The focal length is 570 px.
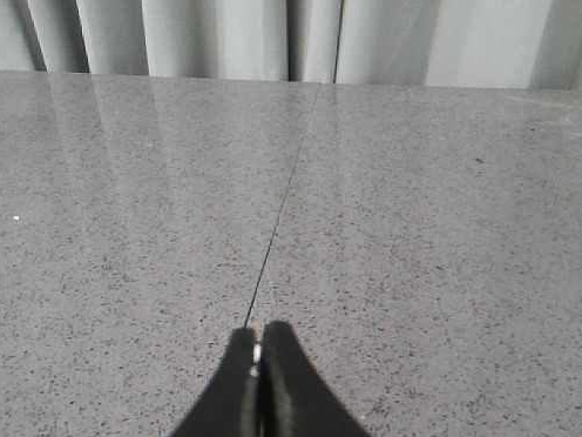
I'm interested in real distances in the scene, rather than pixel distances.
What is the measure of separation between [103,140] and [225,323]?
0.316 m

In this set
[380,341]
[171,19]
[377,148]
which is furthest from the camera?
[171,19]

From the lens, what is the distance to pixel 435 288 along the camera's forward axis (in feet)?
1.282

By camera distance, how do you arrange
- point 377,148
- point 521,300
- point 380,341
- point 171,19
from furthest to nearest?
point 171,19 > point 377,148 > point 521,300 > point 380,341

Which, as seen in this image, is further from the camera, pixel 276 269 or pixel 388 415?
pixel 276 269

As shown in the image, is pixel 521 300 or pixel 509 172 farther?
pixel 509 172

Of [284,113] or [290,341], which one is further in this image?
[284,113]

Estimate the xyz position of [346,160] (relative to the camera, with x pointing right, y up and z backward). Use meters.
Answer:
(0.053, 0.055, -0.546)

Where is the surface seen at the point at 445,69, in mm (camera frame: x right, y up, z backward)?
(183, 177, -695)

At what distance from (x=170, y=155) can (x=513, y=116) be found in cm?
35.8

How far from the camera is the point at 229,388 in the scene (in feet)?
0.288

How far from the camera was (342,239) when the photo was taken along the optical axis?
439 millimetres

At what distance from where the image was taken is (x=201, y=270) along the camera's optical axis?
412 mm

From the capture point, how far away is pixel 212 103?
67.3 cm

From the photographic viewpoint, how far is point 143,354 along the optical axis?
0.346m

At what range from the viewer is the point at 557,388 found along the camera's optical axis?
1.054 feet

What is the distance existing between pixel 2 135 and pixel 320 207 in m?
0.373

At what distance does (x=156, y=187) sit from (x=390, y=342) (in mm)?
263

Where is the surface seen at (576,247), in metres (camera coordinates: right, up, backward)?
(0.204, -0.021, -0.426)

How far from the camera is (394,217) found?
0.462 meters

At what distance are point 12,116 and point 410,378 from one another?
55.1 centimetres

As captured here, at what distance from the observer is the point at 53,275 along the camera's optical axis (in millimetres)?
411

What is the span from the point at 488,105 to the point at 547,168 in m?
0.143
